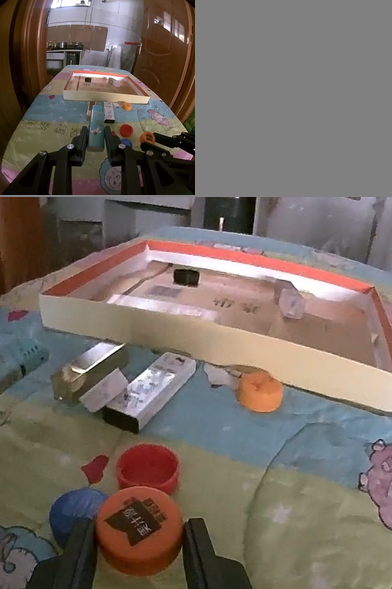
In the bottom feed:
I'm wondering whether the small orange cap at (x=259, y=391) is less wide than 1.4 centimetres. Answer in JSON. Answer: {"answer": false}
